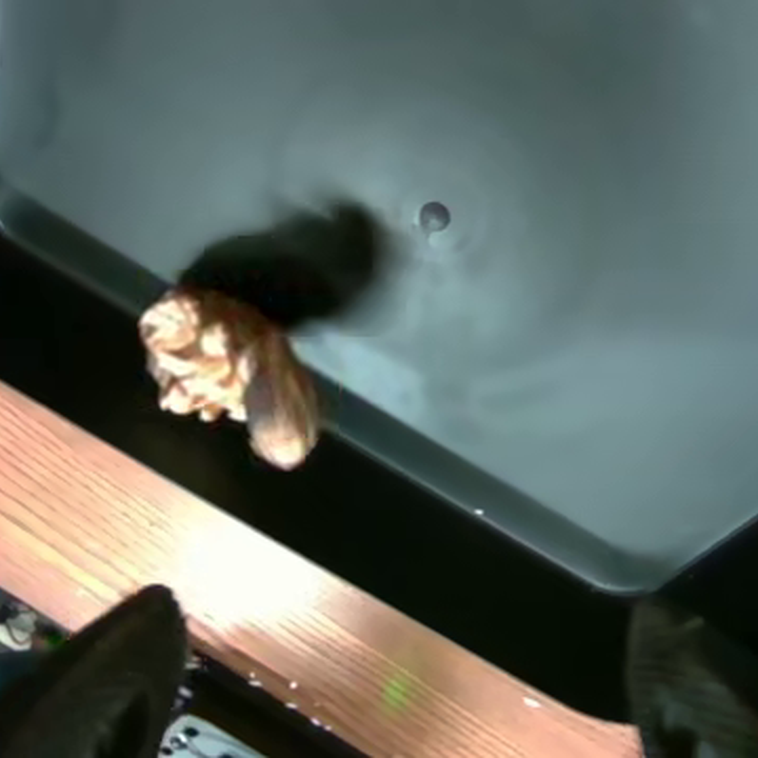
To line the gripper up with the shallow black tray @ x=639, y=251, it should move 56 mm to the right and 27 mm up.
The straight-line distance between the gripper tips and the brown food chunk @ x=228, y=377 is 98 mm.
The remaining forward travel before the fingers are even with the shallow black tray @ x=639, y=251 is 92 mm.
